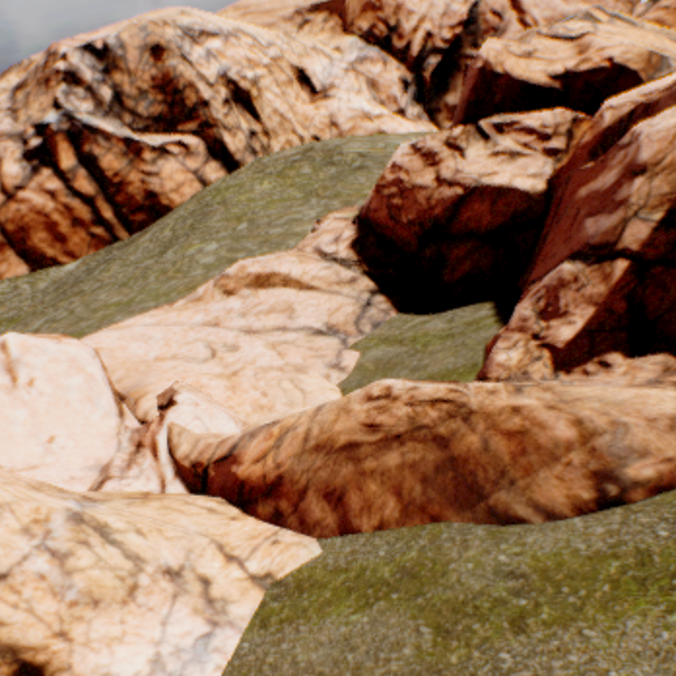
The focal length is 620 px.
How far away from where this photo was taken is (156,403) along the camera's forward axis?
12.2 m

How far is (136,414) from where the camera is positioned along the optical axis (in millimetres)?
12181

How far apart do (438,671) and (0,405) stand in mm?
8757

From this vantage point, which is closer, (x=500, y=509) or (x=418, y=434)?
(x=500, y=509)

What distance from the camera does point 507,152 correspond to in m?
18.0

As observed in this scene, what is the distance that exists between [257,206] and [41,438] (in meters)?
24.0

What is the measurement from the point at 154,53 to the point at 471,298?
3612cm

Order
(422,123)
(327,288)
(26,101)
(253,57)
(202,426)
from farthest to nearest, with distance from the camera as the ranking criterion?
(422,123) → (253,57) → (26,101) → (327,288) → (202,426)

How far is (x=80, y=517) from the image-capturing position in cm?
716

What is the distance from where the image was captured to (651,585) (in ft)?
18.0

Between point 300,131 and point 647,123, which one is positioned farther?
point 300,131

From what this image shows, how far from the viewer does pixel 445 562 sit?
687cm

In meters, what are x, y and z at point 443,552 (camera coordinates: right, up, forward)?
(1.19, -2.47, 7.06)

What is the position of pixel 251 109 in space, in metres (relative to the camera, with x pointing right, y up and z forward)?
(-6.56, 16.44, 46.92)

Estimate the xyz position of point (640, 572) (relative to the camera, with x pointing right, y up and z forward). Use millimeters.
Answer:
(2665, -2109, 5694)

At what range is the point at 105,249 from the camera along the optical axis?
135 feet

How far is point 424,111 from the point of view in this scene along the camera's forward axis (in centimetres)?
6177

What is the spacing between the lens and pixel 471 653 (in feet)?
18.0

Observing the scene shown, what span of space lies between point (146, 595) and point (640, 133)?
11321 millimetres

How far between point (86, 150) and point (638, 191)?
3781cm

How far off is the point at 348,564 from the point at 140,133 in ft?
140

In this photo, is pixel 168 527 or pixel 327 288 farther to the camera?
pixel 327 288

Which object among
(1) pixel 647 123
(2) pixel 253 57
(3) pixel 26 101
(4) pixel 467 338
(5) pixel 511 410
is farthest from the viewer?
(2) pixel 253 57
